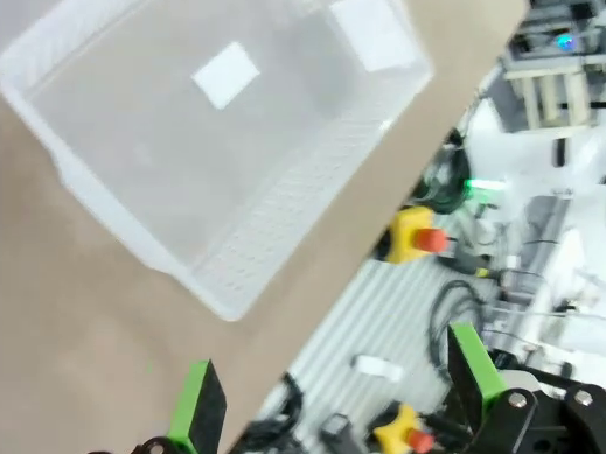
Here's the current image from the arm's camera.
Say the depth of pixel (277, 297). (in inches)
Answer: I'd estimate 16.6 in.
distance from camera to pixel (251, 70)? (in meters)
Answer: The camera is 0.372 m from pixel (251, 70).
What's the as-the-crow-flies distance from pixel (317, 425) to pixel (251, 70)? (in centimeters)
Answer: roughly 57.8 cm
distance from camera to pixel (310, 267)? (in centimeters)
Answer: Somewhere near 44.7 cm.
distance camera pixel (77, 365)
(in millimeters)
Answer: About 277 mm.
